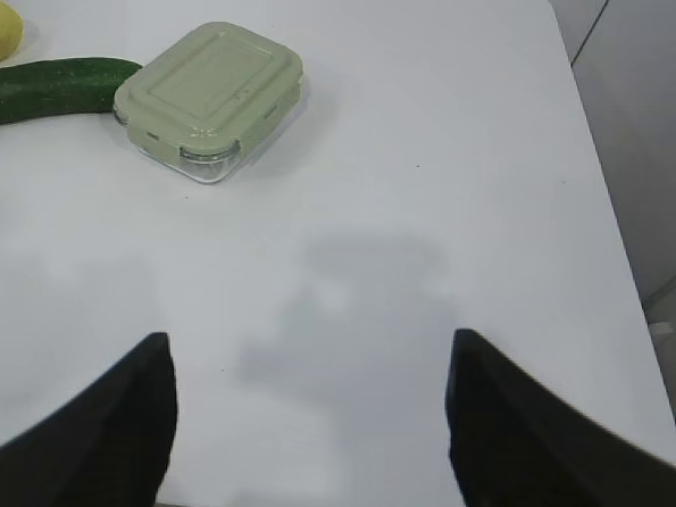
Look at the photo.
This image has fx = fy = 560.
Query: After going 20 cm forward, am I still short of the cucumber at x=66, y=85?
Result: yes
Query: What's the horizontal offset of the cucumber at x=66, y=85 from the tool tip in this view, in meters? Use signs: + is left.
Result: 0.184
